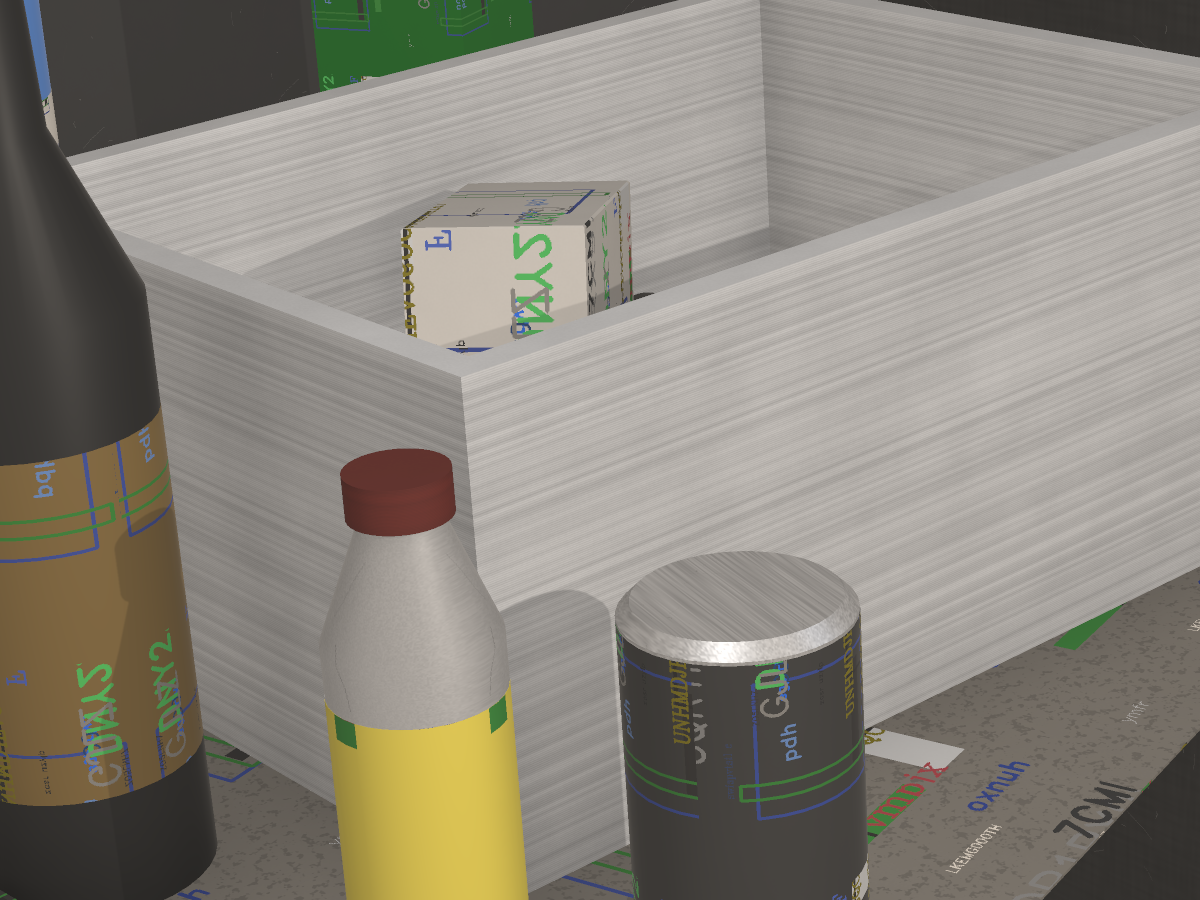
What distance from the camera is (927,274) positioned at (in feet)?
2.96

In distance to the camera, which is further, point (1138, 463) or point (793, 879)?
point (1138, 463)

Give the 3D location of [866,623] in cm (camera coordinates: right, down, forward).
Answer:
(8.8, 5.7, 92.5)

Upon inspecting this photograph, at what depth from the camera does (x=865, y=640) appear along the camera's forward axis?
92.7 centimetres

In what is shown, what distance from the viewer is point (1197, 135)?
0.98 metres

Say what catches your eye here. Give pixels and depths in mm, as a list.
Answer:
- bottle [418,697]: 746 mm

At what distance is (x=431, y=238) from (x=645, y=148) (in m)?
0.23

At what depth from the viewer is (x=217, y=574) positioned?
92.9 cm

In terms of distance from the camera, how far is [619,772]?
86.6cm

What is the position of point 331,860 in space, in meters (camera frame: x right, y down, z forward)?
(-0.084, 0.129, 0.879)

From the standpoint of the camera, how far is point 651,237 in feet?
3.98

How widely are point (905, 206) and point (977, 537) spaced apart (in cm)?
27.2

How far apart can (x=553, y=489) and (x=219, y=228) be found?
29.7cm

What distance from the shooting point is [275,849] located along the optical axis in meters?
0.89

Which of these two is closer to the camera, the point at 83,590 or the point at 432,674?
the point at 432,674

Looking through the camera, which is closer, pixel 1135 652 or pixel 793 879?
pixel 793 879

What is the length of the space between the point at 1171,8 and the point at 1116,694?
0.67m

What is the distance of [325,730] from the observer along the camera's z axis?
90.3 cm
